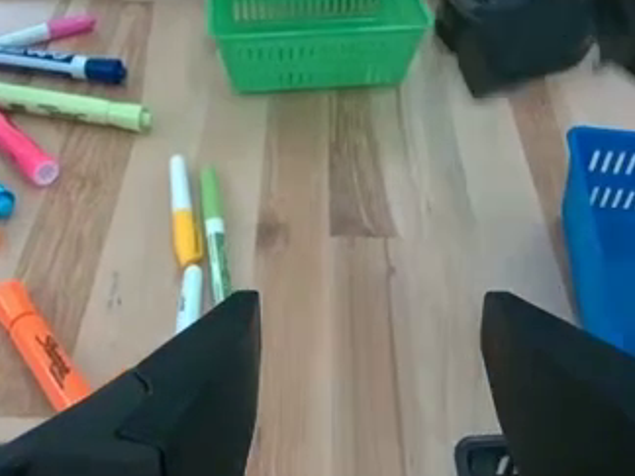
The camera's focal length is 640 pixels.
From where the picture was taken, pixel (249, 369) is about 3.7 in away.
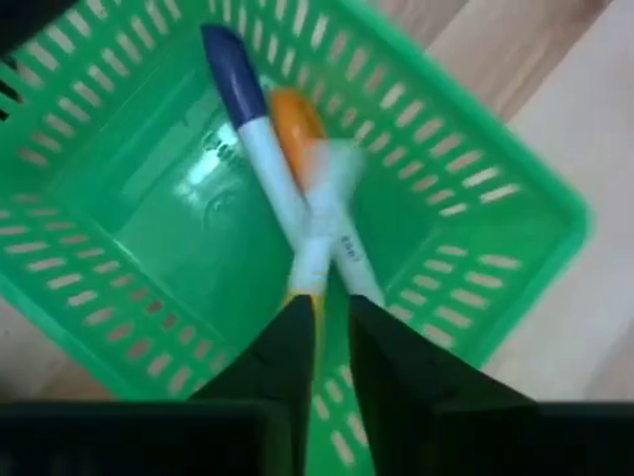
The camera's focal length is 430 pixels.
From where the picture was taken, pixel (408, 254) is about 6.4 in away.
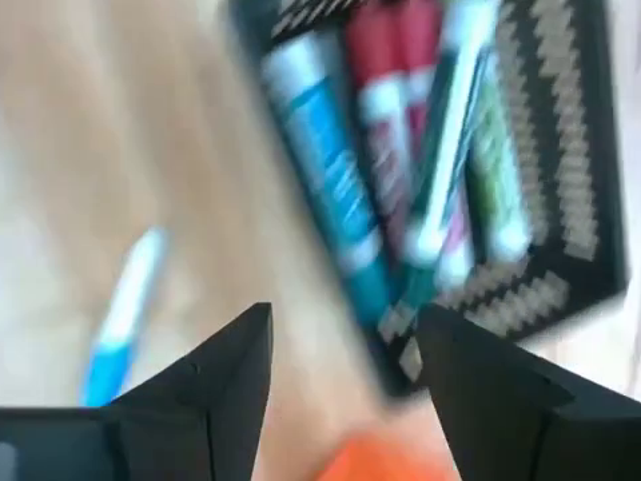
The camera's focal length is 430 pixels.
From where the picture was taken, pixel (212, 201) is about 7.0 in away.
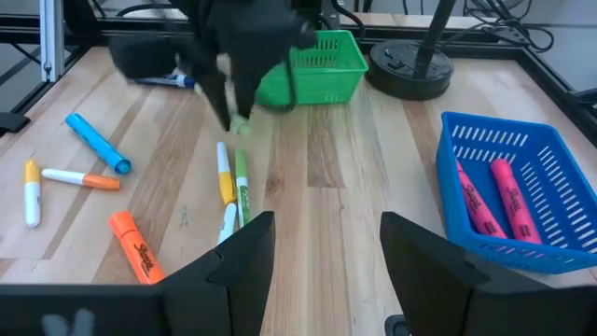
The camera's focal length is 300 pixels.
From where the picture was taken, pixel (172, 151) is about 13.6 in away.
